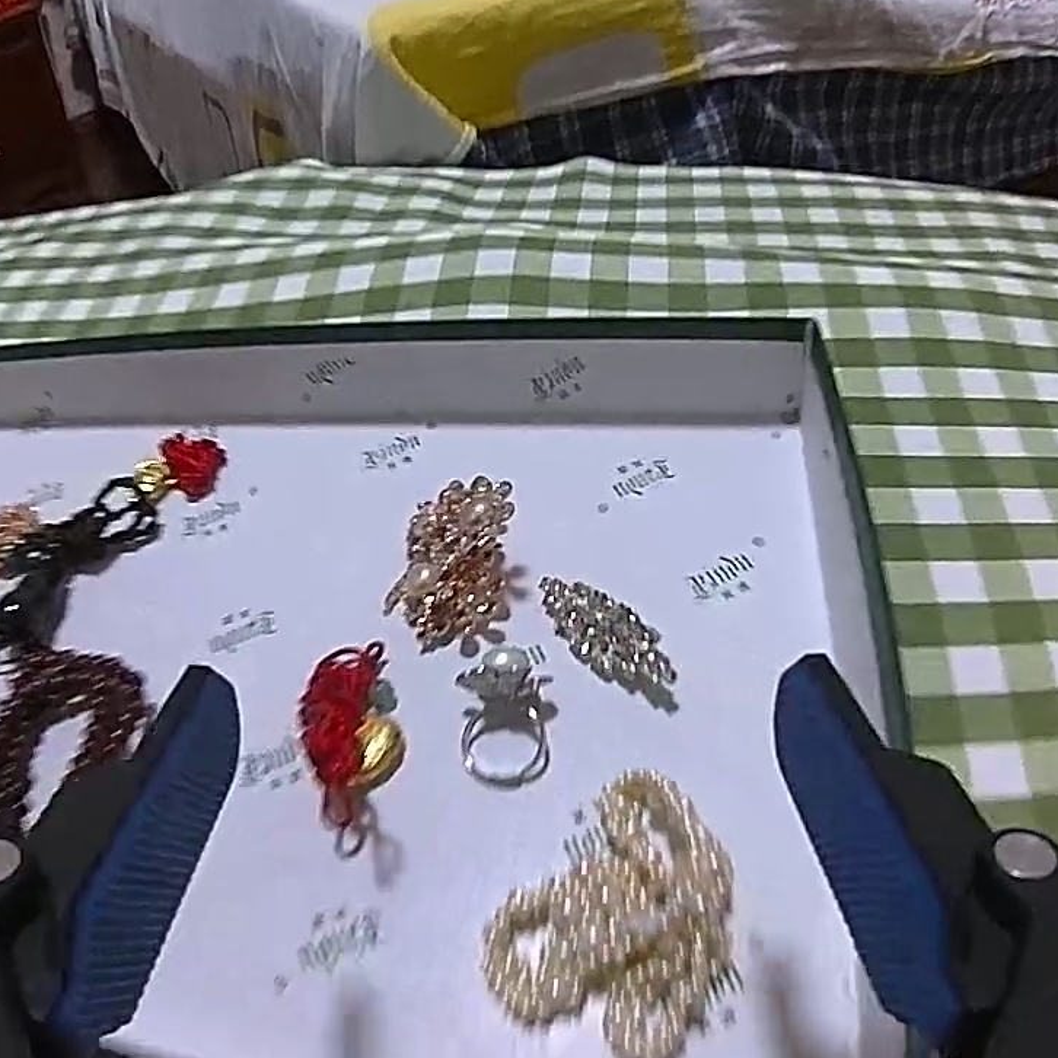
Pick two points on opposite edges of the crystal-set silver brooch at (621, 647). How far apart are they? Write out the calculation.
True span ≈ 4.2 cm
Opposite edges: (538, 584), (673, 686)
Span in the image = √((673 - 538)² + (686 - 584)²) = 169 px
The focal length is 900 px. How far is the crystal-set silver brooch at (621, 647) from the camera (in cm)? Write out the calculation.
Distance = focal length × true span / span in the image = 900 × 4.2 / 169 = 22.4 cm
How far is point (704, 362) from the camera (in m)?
0.256
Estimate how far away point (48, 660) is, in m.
0.213
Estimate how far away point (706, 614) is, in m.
0.214
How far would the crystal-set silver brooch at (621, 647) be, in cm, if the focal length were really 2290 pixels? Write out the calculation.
Distance = focal length × true span / span in the image = 2290 × 4.2 / 169 = 56.9 cm
